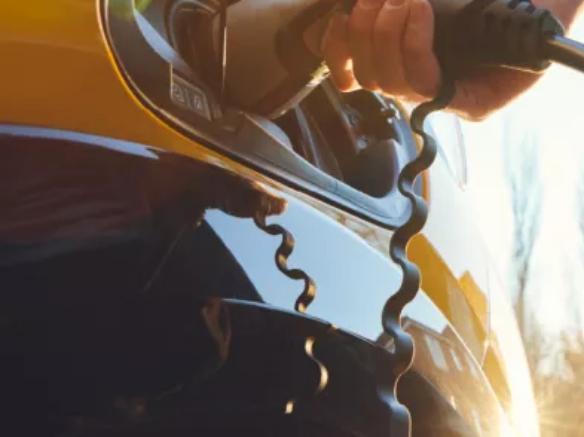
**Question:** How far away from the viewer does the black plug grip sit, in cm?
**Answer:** 80.4 centimetres.

